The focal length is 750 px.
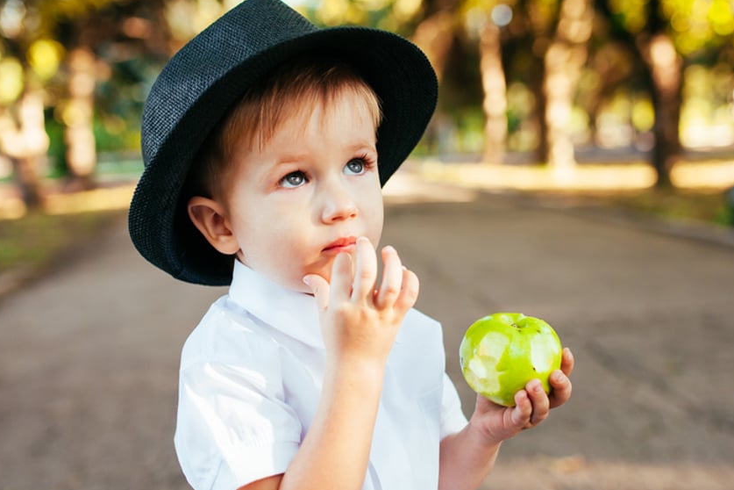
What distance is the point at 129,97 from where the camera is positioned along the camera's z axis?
33.5m

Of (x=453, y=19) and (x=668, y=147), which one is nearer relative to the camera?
(x=668, y=147)

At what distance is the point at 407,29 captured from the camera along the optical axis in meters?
24.9

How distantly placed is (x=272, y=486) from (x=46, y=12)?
16.4m

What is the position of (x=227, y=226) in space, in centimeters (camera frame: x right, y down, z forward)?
(-25, -3, 135)

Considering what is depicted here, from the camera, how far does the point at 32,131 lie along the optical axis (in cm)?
1821

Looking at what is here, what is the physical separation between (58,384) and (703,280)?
5.57 meters

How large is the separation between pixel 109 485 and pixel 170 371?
1.67 metres

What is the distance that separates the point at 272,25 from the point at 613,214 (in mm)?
11123

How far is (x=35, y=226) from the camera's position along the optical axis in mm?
14622

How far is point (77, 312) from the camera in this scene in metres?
7.25

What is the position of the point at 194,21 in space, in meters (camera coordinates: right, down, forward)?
(-6.01, -7.76, 26.08)

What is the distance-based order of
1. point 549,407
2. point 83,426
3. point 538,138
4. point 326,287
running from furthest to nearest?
point 538,138
point 83,426
point 549,407
point 326,287

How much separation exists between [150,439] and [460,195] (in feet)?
47.7

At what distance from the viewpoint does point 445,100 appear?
34.4 metres

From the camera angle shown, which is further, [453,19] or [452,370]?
[453,19]

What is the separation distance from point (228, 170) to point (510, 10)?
2451 cm

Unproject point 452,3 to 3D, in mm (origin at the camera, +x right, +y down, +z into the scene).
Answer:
(2706, -7662, 23925)

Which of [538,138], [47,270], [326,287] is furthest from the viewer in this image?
[538,138]

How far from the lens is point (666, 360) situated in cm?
481

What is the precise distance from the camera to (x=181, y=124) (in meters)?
1.20

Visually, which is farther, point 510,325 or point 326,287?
point 510,325

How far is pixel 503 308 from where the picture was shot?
20.8 ft
